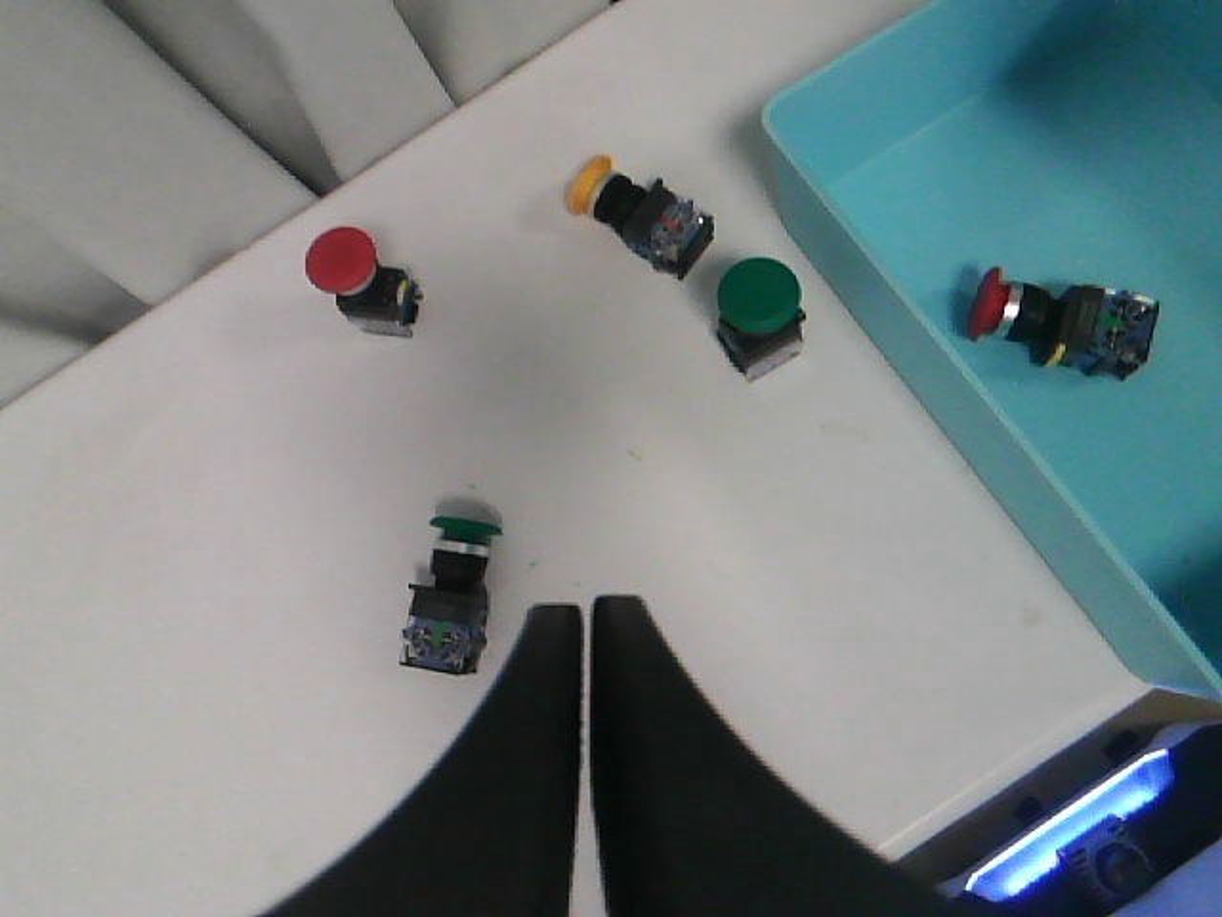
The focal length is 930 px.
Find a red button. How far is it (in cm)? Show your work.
Pixel: (340, 258)
Opposite edges: (306, 260), (375, 260)
Span in pixels = 375 - 306 = 69 px
Physical span: about 3.6 cm
Distance = focal length * physical span / span in pixels = 930 * 3.6 / 69 = 48.5 cm
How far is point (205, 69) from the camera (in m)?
0.488
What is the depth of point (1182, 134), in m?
0.485
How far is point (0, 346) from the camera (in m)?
0.543
